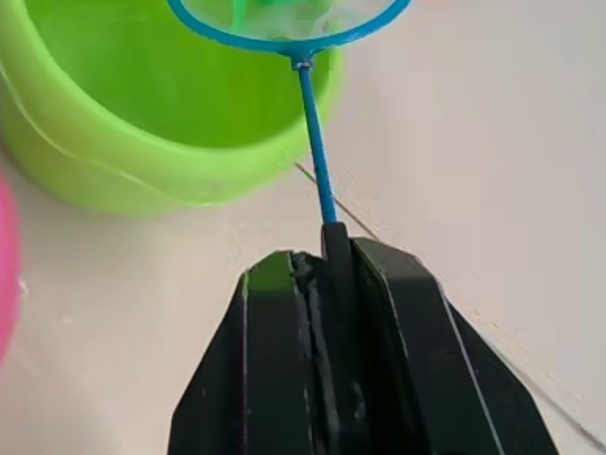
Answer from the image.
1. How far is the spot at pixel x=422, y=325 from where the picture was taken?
about 68 mm
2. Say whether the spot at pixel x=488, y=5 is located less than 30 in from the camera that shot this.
yes
